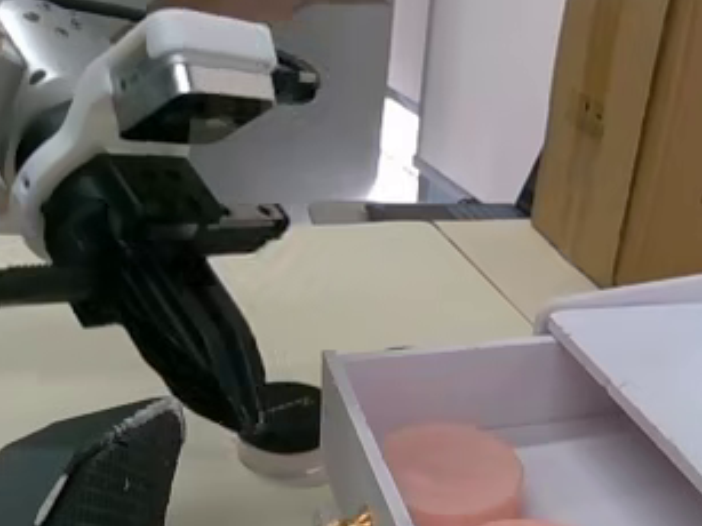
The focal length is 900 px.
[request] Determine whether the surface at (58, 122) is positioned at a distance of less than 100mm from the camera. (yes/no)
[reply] no
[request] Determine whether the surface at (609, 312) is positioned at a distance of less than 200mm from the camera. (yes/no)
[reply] no
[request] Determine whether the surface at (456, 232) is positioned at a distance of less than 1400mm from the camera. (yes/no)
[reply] yes
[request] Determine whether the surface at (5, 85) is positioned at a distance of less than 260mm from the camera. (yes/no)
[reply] no
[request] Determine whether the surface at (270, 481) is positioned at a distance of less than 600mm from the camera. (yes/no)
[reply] yes
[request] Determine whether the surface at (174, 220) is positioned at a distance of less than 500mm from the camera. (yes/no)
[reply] yes
